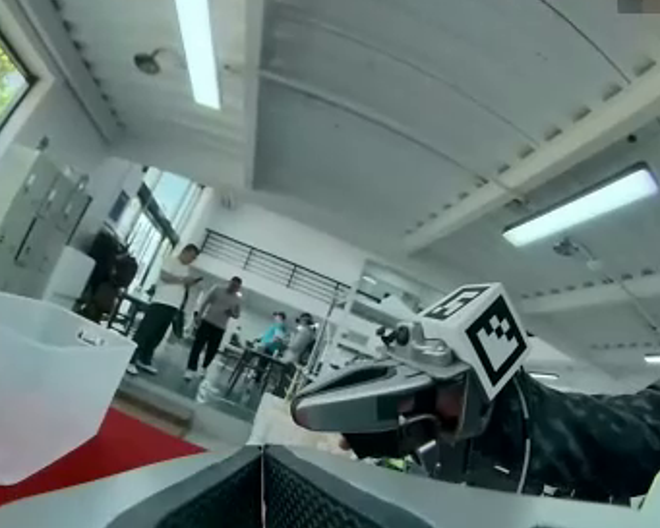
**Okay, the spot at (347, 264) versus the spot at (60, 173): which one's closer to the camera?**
The nearer one is the spot at (60, 173).

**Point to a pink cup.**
This photo doesn't show any pink cup.

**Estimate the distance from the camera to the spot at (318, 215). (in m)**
It's 3.62 m away.

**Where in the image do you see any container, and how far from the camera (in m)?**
(14, 401), 0.22 m

